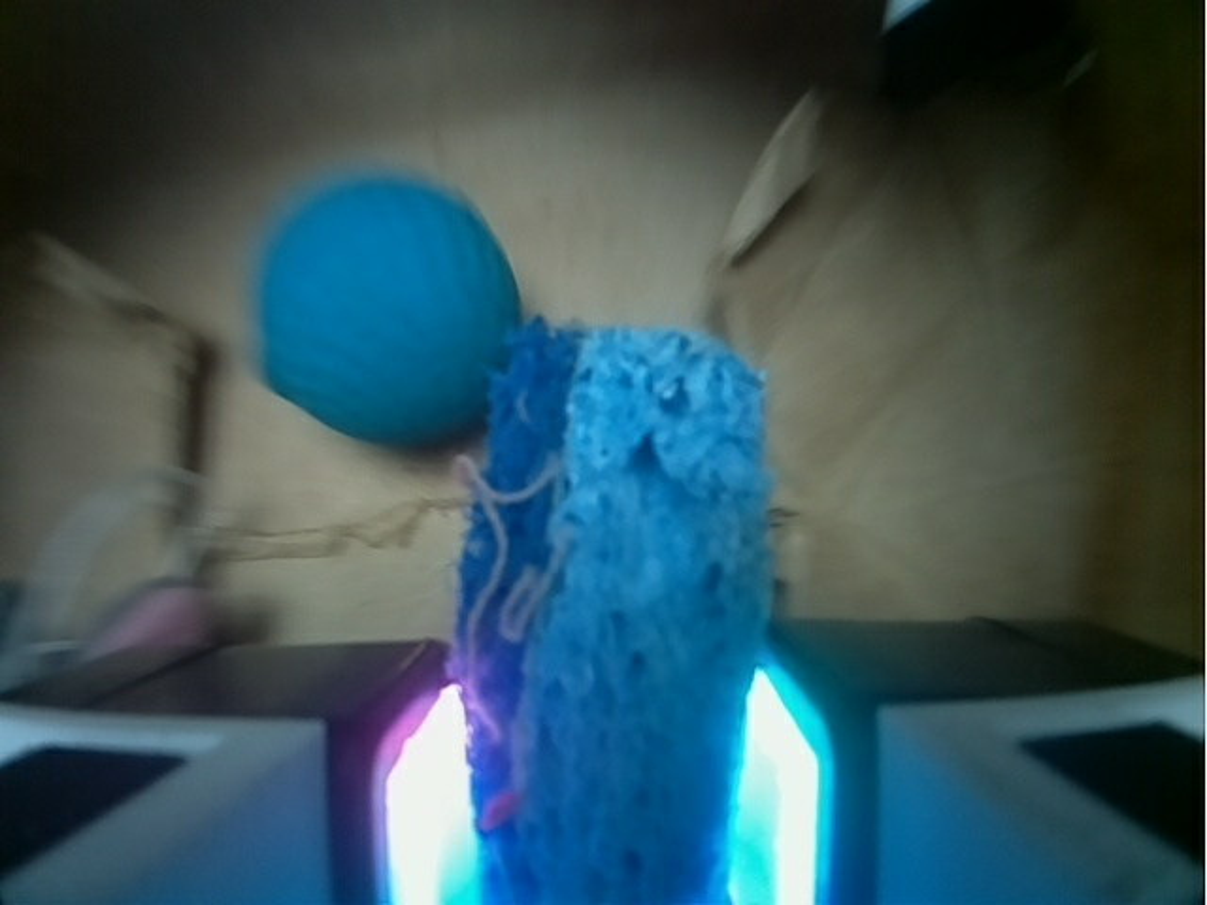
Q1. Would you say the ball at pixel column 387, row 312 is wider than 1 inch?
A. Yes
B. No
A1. A. Yes

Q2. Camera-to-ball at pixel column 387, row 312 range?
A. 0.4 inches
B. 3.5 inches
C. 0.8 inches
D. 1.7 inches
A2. B. 3.5 inches

